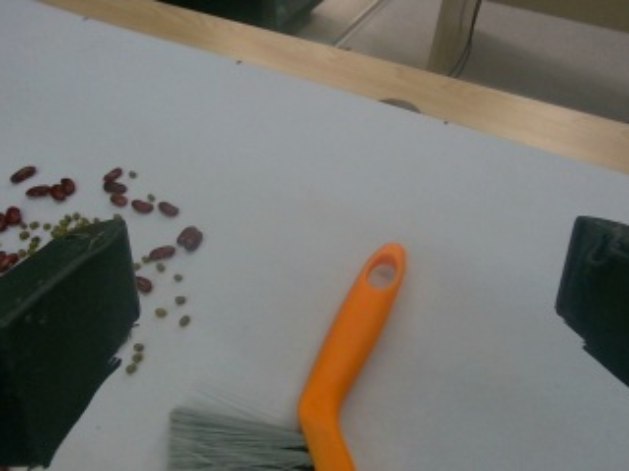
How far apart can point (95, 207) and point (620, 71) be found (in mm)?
1699

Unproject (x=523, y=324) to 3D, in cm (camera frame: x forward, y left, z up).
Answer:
(23.5, -11.5, -4.9)

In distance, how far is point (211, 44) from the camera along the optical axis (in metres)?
0.461

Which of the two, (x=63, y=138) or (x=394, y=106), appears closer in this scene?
(x=63, y=138)

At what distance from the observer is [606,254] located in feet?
0.242

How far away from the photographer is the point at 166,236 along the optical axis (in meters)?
0.274

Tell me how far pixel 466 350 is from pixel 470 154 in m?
0.163

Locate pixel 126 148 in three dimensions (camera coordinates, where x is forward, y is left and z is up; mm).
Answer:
(328, 144, 67)

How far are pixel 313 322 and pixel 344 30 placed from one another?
185.9cm

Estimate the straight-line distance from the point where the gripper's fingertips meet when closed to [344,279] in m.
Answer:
0.143

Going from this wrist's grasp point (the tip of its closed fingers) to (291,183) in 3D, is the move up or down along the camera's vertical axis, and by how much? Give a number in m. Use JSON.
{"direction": "up", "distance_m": 0.044}

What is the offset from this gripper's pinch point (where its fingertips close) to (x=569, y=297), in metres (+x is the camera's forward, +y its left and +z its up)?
(-0.032, -0.039, -0.005)

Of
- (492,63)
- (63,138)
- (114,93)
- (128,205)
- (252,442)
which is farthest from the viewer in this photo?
(492,63)

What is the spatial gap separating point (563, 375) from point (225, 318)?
0.179m

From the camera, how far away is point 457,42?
1413 millimetres

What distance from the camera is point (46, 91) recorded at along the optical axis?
37.7 cm

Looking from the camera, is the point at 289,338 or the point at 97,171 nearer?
the point at 289,338

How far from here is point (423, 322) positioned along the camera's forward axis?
0.773ft

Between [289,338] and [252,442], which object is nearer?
[252,442]

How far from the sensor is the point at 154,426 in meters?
0.200

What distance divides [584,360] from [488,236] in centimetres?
8.9

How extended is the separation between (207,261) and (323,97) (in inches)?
7.53

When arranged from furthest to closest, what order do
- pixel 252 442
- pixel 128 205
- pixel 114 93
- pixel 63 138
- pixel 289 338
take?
pixel 114 93 → pixel 63 138 → pixel 128 205 → pixel 289 338 → pixel 252 442

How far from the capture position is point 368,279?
0.252 meters

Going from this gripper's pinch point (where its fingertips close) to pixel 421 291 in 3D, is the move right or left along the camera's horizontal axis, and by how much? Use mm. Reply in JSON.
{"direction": "right", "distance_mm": 53}

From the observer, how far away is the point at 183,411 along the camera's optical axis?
205 millimetres

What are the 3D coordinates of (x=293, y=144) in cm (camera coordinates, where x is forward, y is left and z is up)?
(33.2, 1.6, 7.1)
